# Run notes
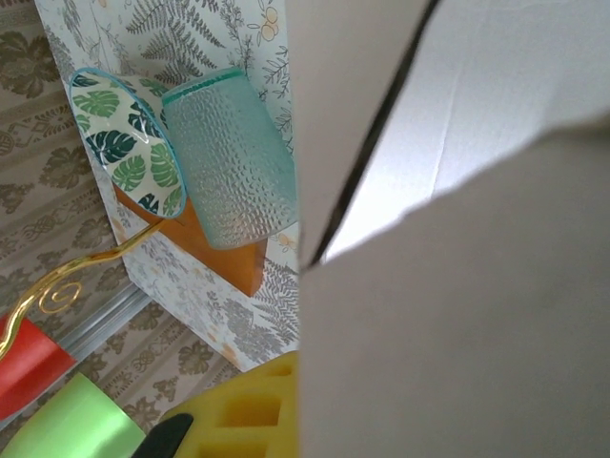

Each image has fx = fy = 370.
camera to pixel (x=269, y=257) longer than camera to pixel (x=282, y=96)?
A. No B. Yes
B
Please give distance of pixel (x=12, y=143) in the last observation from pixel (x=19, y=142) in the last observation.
7 mm
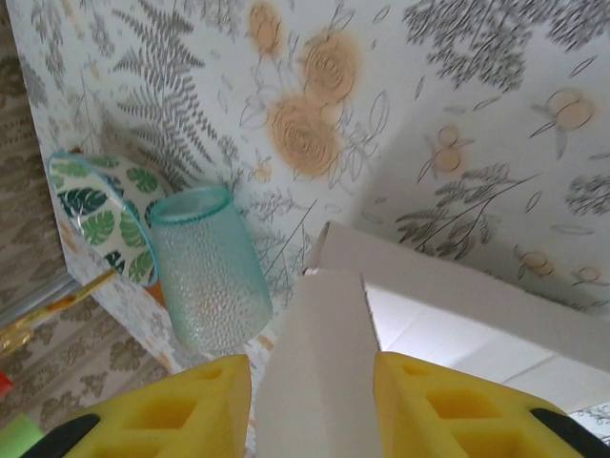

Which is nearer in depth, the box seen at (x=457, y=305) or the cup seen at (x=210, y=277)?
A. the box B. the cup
A
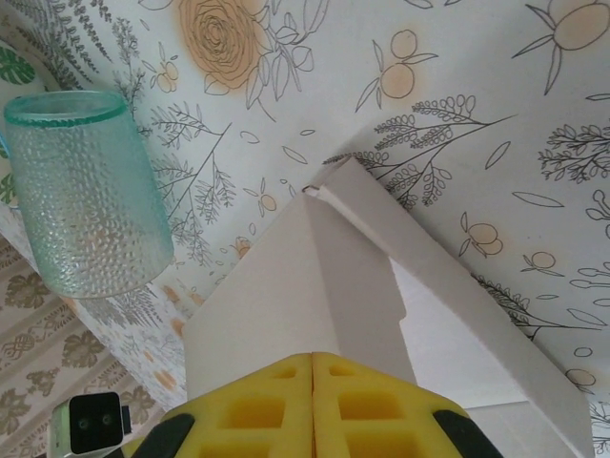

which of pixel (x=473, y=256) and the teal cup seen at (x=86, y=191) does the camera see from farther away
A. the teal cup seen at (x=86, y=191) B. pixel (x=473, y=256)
A
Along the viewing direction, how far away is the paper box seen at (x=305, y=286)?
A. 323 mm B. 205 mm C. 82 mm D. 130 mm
D
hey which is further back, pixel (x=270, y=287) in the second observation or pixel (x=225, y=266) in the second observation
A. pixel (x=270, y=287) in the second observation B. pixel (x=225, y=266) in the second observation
A
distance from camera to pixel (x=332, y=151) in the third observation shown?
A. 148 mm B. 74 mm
A
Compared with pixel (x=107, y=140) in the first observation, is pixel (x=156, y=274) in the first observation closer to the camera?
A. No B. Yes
A
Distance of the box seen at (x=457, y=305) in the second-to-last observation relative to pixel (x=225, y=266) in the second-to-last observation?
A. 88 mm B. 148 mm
B
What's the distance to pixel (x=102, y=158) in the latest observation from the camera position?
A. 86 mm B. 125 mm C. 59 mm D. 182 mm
D
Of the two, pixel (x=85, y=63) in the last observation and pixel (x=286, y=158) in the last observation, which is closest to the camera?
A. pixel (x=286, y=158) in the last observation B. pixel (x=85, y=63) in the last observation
A
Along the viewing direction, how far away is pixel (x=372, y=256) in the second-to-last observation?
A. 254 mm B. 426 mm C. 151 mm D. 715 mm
C
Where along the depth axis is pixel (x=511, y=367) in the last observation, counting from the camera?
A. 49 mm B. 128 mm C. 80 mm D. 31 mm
B
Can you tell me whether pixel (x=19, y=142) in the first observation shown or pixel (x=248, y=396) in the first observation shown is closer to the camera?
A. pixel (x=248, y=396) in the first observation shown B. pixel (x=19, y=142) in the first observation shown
A
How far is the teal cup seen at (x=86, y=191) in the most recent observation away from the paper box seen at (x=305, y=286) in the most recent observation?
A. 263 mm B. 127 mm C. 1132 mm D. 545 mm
B
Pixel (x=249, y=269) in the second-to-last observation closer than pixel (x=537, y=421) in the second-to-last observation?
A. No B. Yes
A
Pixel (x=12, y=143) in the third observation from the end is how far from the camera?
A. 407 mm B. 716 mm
A
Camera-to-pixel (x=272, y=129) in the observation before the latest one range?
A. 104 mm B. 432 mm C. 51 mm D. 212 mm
D
